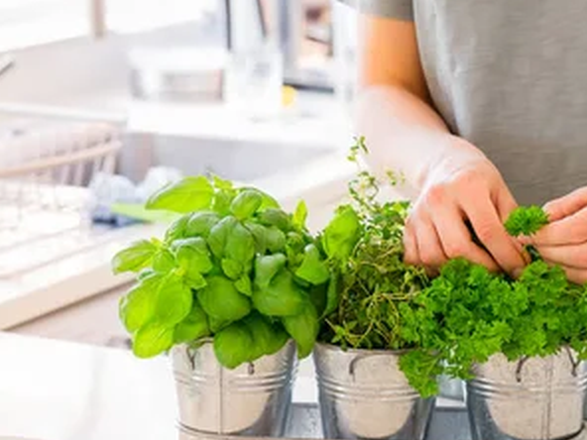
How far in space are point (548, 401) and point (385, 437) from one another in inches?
4.5

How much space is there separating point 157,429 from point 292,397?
0.11 m

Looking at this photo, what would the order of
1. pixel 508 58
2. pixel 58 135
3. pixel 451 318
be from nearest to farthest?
pixel 451 318 < pixel 508 58 < pixel 58 135

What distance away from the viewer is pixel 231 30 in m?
3.30

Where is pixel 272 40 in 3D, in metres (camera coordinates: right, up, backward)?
(-0.04, 0.34, -3.27)

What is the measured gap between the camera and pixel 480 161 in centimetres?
127

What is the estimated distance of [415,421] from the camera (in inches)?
47.7

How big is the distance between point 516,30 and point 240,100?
1543 mm

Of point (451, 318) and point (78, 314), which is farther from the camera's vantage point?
point (78, 314)

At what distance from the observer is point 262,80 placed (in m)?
2.93

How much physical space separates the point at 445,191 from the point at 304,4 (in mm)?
2176

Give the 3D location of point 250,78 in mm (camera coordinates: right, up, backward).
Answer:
(-72, 240, -2939)

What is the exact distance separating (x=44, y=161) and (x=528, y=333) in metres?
1.05

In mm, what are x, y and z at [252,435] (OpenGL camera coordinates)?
(-28, -150, -1218)

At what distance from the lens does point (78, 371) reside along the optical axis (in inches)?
58.9

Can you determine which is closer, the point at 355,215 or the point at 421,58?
the point at 355,215

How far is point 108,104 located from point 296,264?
1.92 metres

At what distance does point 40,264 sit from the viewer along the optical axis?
1.97 metres

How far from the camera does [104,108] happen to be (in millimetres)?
2997

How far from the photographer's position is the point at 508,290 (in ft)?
3.72

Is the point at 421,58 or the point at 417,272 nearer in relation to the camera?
the point at 417,272

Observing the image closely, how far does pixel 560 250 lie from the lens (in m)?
1.16

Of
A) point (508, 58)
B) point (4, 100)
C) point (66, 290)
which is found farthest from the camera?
point (4, 100)
